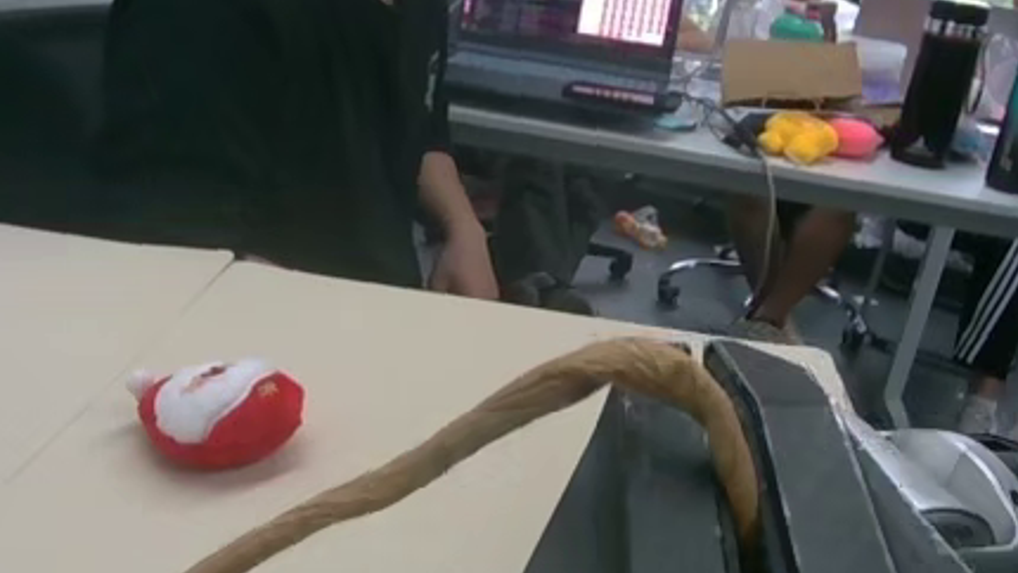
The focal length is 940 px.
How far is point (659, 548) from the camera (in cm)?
6.3
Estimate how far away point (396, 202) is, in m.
0.941
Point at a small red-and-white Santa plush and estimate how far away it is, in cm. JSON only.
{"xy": [214, 417], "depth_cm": 47.3}
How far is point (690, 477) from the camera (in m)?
0.070
